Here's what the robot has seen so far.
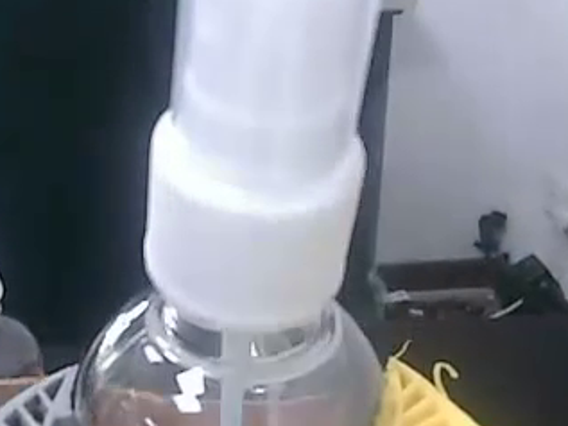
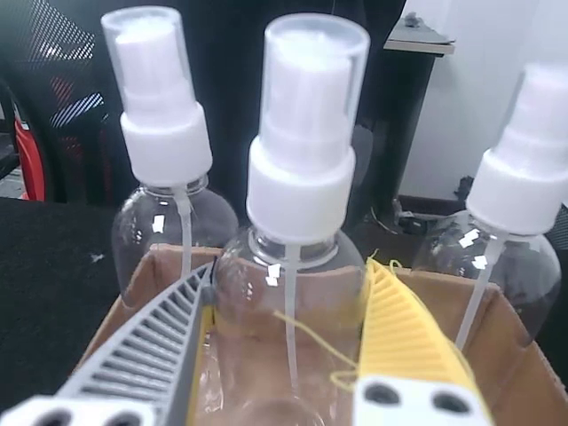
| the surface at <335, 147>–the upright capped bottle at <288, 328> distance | 0.05 metres |
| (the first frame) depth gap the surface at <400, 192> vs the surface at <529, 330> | 1.38 metres |
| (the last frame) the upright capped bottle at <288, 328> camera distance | 0.11 metres |
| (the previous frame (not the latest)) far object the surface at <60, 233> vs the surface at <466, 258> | the surface at <466, 258> |
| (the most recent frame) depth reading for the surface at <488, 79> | 1.43 metres |
